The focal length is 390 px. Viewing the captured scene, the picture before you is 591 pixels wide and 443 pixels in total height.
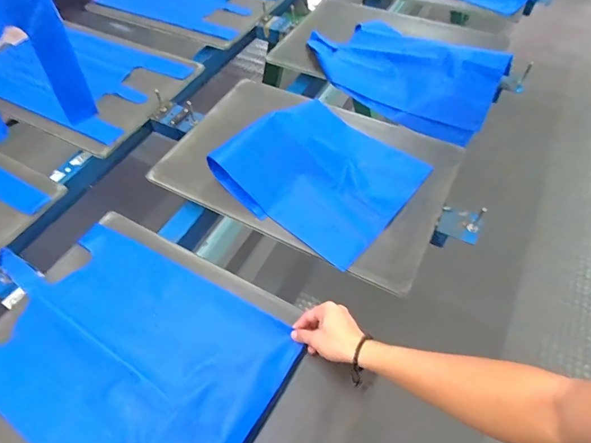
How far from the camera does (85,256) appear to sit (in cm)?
79.7

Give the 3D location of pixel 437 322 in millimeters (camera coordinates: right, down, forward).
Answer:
(561, 395, 1565)

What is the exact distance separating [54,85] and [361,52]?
30.24 inches

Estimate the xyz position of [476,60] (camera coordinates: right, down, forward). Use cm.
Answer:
(43.7, -39.0, 93.1)

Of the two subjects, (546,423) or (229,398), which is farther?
(229,398)

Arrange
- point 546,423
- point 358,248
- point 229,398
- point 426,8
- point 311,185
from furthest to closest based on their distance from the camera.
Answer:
point 426,8, point 311,185, point 358,248, point 229,398, point 546,423

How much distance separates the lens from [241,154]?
31.23 inches

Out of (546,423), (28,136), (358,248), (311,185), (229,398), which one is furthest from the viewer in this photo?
(28,136)

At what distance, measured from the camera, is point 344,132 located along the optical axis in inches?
35.34

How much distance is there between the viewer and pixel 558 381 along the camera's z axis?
0.414 meters

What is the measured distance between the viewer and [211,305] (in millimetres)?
683

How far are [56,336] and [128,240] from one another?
203 millimetres

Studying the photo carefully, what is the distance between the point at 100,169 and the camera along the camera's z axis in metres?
1.038

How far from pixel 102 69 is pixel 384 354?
1.087 m

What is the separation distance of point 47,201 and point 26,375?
0.379 meters

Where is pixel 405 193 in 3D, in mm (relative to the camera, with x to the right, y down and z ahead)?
(220, -58, 778)

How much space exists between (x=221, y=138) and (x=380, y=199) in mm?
449

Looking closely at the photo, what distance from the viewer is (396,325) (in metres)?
1.614

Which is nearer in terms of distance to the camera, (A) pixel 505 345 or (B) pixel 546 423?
(B) pixel 546 423

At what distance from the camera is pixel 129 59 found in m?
1.114

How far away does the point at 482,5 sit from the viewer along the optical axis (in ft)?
4.100

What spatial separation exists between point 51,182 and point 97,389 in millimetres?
494

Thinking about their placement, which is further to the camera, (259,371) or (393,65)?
(393,65)
